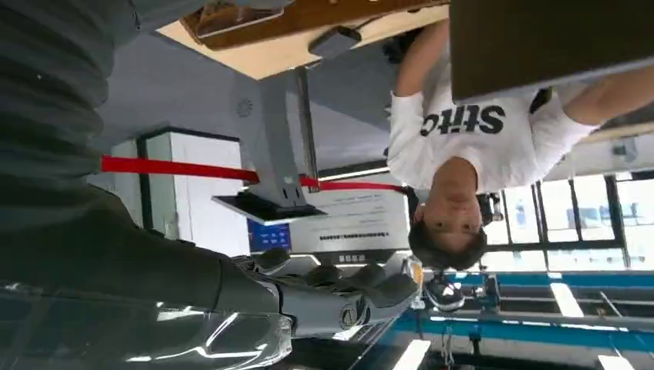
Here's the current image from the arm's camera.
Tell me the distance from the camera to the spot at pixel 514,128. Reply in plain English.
Approximately 87.8 cm.
